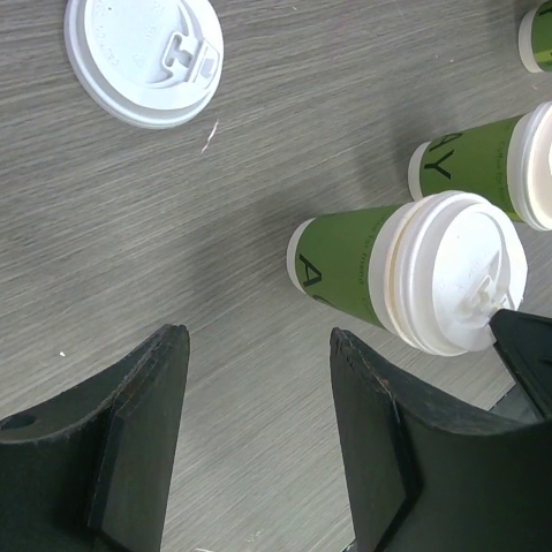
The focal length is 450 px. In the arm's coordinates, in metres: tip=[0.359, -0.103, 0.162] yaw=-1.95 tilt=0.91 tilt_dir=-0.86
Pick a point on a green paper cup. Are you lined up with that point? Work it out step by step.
Green paper cup: pixel (534, 161)
Where the gripper would land, going straight down: (132, 288)
Offset right in the picture: about 0.232 m
Offset up in the picture: about 0.080 m
Picture right, in the arm's axes = (cos(yaw), sin(yaw)) = (cos(-1.95), sin(-1.95)) = (-0.370, -0.929)
Picture up, in the arm's axes = (-sin(yaw), cos(yaw)) = (0.929, -0.370)
Move = offset right * picture right + offset up * picture up = 0.232 * (-0.370, -0.929) + 0.080 * (0.929, -0.370) = (-0.012, -0.245) m
Target = tip + move = (0.359, -0.103) + (-0.012, -0.245) = (0.347, -0.348) m
Length of the move = sqrt((-0.012)^2 + (-0.245)^2) = 0.245 m
Lined up (within 0.02 m)? 0.245 >= 0.02, so no
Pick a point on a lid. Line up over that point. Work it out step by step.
Lid: pixel (144, 57)
Where the gripper would land, going straight down: (132, 288)
Offset right in the picture: about 0.005 m
Offset up in the picture: about 0.129 m
Picture right, in the arm's axes = (cos(yaw), sin(yaw)) = (cos(-1.95), sin(-1.95)) = (-0.370, -0.929)
Picture up, in the arm's axes = (-sin(yaw), cos(yaw)) = (0.929, -0.370)
Move = offset right * picture right + offset up * picture up = 0.005 * (-0.370, -0.929) + 0.129 * (0.929, -0.370) = (0.118, -0.052) m
Target = tip + move = (0.359, -0.103) + (0.118, -0.052) = (0.477, -0.155) m
Length of the move = sqrt(0.118^2 + (-0.052)^2) = 0.129 m
Lined up already (within 0.02 m)? 0.129 >= 0.02, so no
